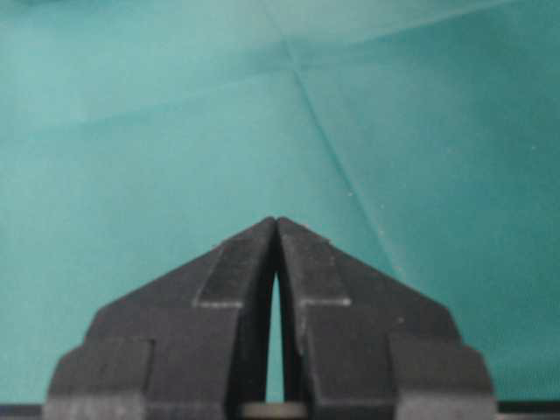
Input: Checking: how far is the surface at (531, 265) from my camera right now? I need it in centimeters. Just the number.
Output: 27.9
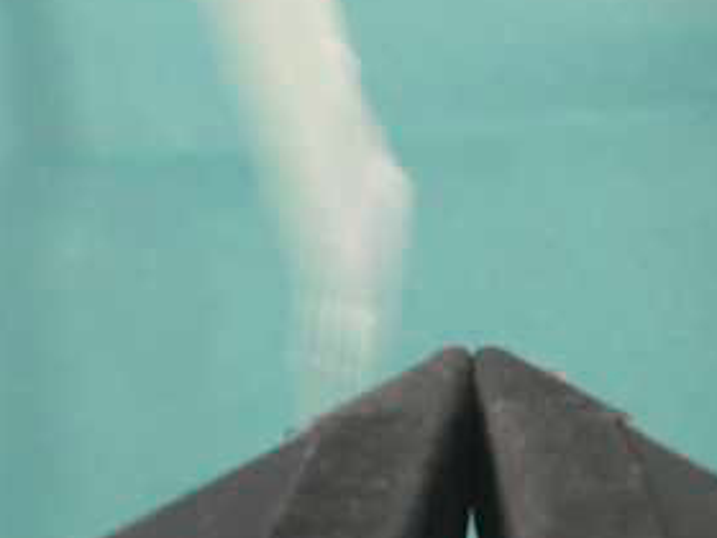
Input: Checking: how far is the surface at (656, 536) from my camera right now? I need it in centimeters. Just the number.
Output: 9.4
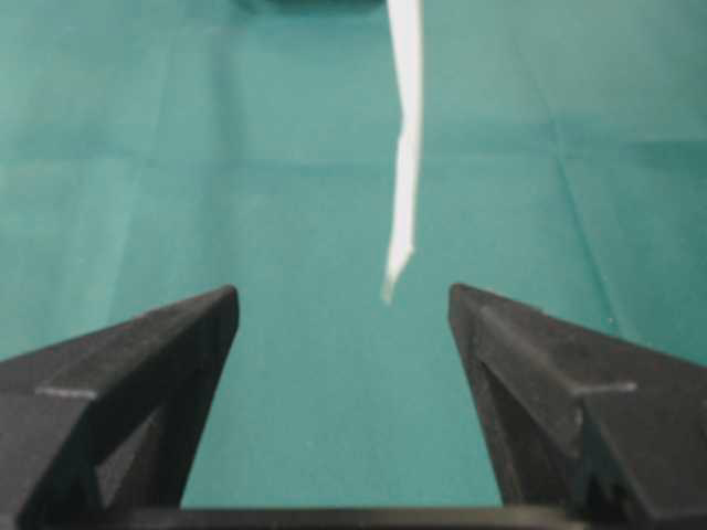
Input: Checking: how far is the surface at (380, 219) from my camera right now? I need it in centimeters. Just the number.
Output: 37.9
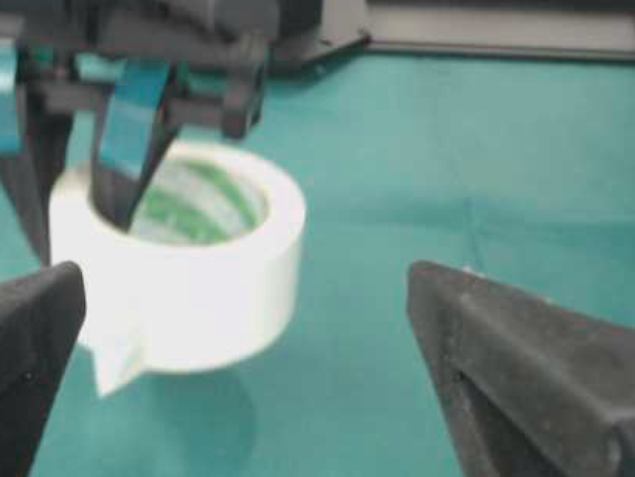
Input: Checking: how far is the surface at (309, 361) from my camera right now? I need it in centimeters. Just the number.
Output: 48.5
